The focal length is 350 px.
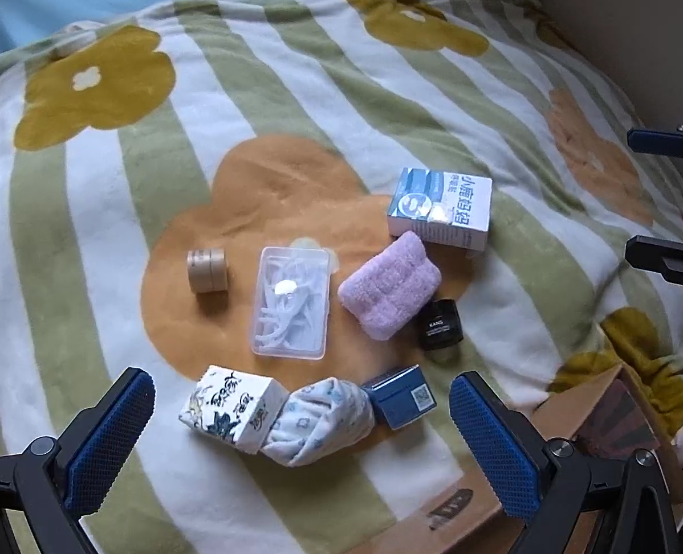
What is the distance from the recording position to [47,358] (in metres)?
0.22

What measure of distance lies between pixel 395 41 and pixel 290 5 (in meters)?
0.20

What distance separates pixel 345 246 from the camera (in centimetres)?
31.6

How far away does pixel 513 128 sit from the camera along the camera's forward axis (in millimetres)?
409

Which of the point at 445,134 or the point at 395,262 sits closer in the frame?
the point at 395,262

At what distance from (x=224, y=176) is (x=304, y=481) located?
282 mm

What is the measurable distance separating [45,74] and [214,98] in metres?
0.32

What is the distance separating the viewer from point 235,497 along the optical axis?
8.31 inches

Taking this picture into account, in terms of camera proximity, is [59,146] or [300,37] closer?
[59,146]

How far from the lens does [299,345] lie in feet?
0.86

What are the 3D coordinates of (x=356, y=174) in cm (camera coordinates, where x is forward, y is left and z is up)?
(35.3, -1.6, 10.6)

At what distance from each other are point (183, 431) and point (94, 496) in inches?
7.19

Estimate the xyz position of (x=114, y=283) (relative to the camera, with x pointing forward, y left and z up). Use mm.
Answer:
(267, 202, -6)

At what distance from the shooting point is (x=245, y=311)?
0.27 meters

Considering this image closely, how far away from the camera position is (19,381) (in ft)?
0.67

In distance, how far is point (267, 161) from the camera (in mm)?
337

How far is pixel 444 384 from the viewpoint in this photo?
0.896 feet

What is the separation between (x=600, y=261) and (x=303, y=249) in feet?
1.07

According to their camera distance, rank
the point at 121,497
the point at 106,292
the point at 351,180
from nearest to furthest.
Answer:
1. the point at 121,497
2. the point at 106,292
3. the point at 351,180

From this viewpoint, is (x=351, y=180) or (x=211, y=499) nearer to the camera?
(x=211, y=499)

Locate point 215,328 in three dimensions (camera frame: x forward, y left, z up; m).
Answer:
(0.263, 0.099, -0.041)

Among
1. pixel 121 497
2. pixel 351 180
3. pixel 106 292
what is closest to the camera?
pixel 121 497

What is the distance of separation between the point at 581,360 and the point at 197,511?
37.2 centimetres
